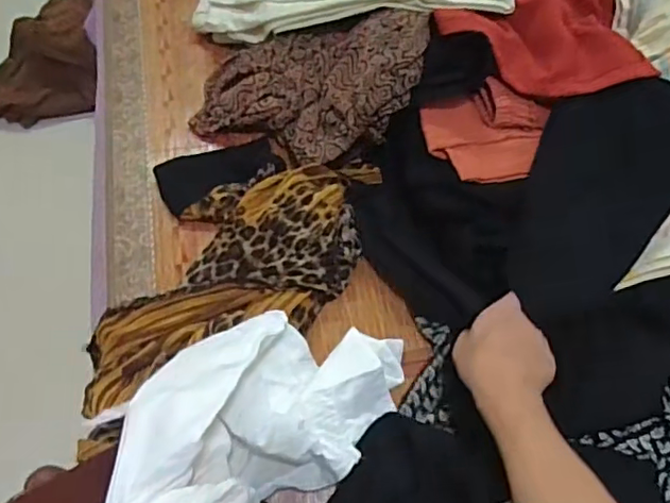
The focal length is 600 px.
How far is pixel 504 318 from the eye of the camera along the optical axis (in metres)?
0.56

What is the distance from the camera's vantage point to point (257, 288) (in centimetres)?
63.1

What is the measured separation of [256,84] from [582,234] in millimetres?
423

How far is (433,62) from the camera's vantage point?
2.279 feet

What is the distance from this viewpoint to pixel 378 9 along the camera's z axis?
70.6 cm

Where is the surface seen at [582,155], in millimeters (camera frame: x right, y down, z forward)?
(275, -108, 659)

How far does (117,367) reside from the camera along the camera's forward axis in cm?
60.0

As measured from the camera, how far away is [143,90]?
784mm

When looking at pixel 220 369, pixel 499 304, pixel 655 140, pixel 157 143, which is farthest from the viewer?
pixel 157 143

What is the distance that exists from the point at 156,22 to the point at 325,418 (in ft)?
2.00

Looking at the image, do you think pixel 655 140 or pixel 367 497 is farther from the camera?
pixel 655 140

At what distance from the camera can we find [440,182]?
2.157ft

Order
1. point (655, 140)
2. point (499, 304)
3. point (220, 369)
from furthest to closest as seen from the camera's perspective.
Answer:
1. point (655, 140)
2. point (499, 304)
3. point (220, 369)

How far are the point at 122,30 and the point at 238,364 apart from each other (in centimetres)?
56.1

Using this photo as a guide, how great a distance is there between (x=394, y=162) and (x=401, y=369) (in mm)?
241

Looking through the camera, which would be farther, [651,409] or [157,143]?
[157,143]

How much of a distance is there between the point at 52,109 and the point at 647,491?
1.26 meters

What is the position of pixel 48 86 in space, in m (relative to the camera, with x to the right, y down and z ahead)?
(-0.611, -0.352, 1.251)

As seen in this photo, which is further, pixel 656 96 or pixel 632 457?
pixel 656 96

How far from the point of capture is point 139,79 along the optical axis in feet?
2.61

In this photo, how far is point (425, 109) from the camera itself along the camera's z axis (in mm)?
674

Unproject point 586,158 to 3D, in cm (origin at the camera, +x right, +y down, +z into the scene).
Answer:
(27.9, -10.4, 65.8)

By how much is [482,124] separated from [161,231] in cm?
38.9
